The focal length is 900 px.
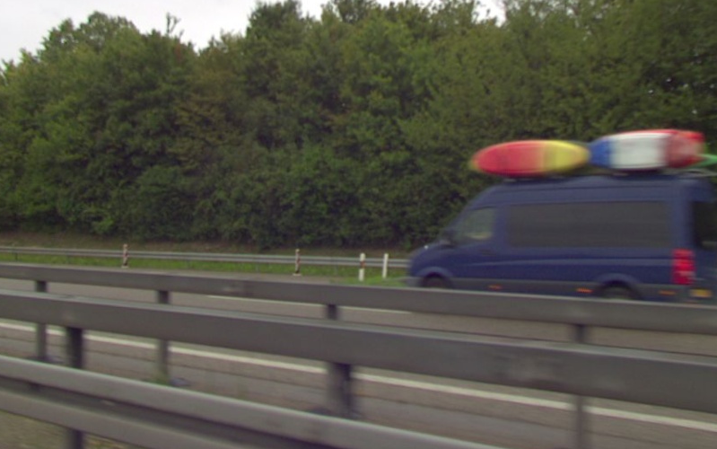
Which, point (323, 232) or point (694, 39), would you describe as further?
point (323, 232)

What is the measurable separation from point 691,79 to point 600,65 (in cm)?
403

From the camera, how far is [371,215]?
1626 inches

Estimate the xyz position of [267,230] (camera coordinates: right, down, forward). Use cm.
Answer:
(-459, 27, 4431)

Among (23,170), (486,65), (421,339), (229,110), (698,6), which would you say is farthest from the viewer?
(23,170)

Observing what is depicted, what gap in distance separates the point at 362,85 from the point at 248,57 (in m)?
12.6

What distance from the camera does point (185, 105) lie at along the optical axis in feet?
161

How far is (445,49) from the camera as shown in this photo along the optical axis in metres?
44.7

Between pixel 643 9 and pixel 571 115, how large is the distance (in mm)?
5206

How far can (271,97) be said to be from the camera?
4969 cm

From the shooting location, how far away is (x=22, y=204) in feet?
174

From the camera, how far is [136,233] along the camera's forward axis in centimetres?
4900

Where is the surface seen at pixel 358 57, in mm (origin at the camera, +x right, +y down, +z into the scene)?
(-55, -8327, 46005)

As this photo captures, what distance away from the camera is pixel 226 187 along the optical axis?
4615cm

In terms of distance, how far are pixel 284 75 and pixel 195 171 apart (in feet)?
22.6

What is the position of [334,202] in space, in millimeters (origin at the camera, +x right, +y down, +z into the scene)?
(-1210, -1015, 42276)

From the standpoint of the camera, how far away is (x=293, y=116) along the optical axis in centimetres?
4512

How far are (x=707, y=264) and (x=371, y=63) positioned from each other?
1135 inches

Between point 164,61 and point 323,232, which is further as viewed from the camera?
point 164,61

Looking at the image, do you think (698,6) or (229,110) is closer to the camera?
(698,6)

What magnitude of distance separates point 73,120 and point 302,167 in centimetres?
1657

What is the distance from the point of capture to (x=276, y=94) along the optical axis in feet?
163

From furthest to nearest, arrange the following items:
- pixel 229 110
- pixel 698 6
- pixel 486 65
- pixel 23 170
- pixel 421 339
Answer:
pixel 23 170 > pixel 229 110 > pixel 486 65 > pixel 698 6 > pixel 421 339
